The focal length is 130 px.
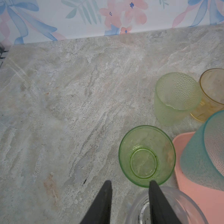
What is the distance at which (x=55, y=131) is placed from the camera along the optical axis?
288mm

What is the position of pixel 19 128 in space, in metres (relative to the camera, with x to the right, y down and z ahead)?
(-0.195, 0.033, 0.307)

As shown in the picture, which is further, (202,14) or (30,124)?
(202,14)

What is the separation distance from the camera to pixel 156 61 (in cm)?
33.6

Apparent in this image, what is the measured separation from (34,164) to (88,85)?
19.1 centimetres

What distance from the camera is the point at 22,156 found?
273 millimetres

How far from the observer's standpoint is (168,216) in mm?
56

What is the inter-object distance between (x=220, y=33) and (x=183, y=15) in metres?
0.129

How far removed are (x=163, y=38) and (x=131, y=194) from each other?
0.405 meters

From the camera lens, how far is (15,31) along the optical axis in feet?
1.487

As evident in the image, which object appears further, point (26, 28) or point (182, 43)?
point (26, 28)

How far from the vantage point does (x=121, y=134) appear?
0.259 meters

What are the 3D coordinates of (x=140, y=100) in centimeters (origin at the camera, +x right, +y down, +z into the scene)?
(6.7, -2.5, 28.8)

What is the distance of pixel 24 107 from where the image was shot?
13.07 inches

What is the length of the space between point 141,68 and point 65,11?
0.917 ft

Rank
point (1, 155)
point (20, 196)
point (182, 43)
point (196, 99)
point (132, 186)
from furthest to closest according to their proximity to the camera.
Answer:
point (182, 43)
point (1, 155)
point (20, 196)
point (132, 186)
point (196, 99)

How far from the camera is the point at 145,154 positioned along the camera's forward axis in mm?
227
